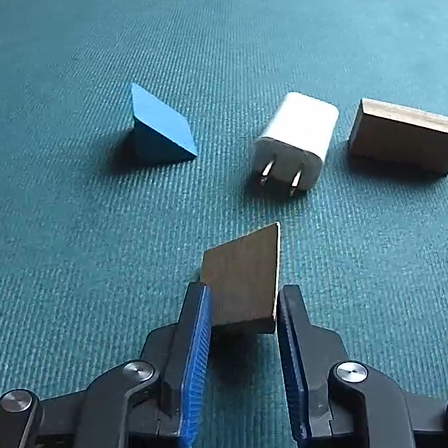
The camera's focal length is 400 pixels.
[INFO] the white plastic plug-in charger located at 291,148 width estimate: 2.8cm
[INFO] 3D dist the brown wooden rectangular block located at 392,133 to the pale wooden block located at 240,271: 10.9cm
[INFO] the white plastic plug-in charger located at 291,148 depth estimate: 16.5cm
